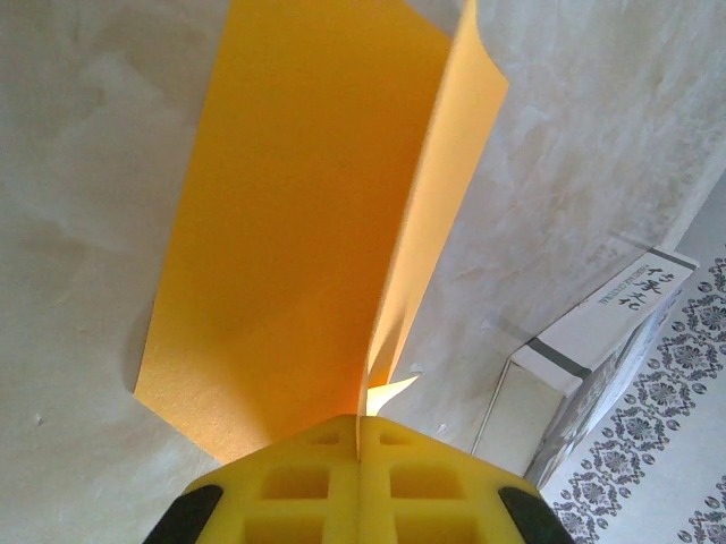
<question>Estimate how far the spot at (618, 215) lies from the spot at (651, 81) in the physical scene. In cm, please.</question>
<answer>Roughly 9.8 centimetres.</answer>
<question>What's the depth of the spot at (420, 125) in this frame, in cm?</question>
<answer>Roughly 11.3 centimetres.</answer>
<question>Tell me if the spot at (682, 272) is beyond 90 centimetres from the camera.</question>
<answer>No.</answer>
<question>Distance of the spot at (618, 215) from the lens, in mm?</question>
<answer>Roughly 295 millimetres.</answer>
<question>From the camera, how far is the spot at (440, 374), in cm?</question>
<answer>Roughly 21.6 centimetres.</answer>
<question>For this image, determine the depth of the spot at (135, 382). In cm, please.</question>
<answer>Roughly 9.9 centimetres.</answer>
